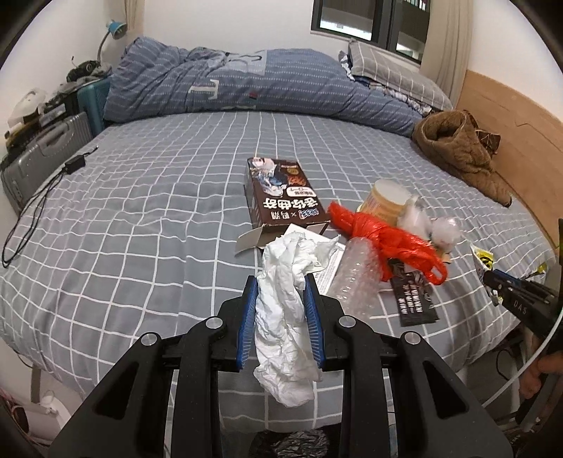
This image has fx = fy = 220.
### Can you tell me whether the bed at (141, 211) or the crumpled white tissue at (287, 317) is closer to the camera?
crumpled white tissue

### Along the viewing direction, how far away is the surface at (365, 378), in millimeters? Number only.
47

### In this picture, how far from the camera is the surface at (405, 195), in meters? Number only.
0.289

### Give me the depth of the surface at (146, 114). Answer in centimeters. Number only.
69.7

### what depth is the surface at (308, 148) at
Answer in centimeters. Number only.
55.6

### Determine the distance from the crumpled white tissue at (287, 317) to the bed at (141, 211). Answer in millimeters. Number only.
318

